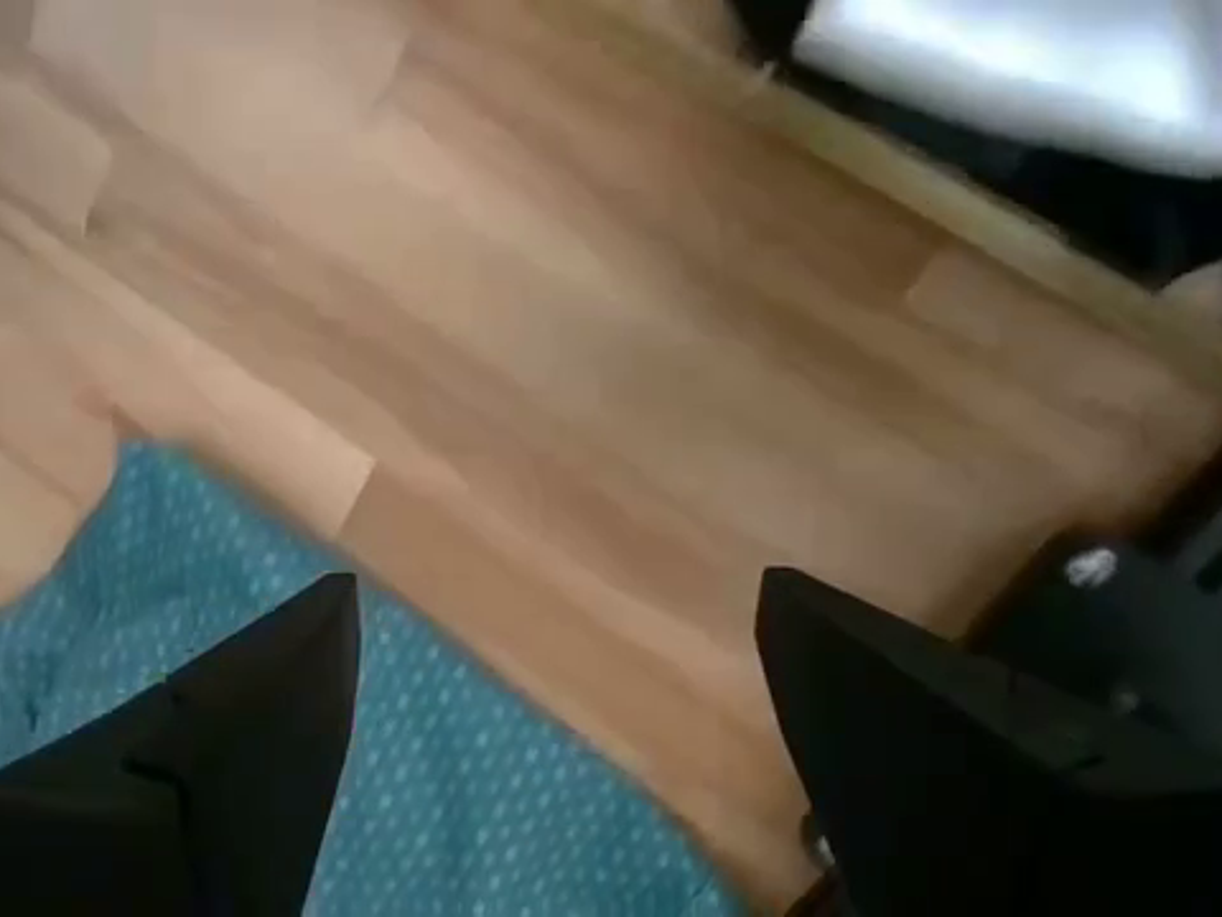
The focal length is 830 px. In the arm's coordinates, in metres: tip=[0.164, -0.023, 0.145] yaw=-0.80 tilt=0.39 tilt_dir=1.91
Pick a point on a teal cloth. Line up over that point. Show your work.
Teal cloth: at (456, 767)
Where the gripper would land: (711, 424)
Error right in the picture ≈ -0.073 m
Error up in the picture ≈ -0.117 m
Picture right, in the arm's axes = (cos(yaw), sin(yaw)) = (cos(-0.80), sin(-0.80)) = (0.697, -0.717)
Picture up, in the arm's axes = (-sin(yaw), cos(yaw)) = (0.717, 0.697)
Move = error right × picture right + error up × picture up = -0.073 × (0.697, -0.717) + (-0.117) × (0.717, 0.697) = (-0.135, -0.029) m
Goal = tip + move = (0.164, -0.023) + (-0.135, -0.029) = (0.029, -0.052) m
Length of the move = √((-0.135)² + (-0.029)²) = 0.138 m
Lined up to begin with (within 0.02 m)? 0.138 ≥ 0.02, so no
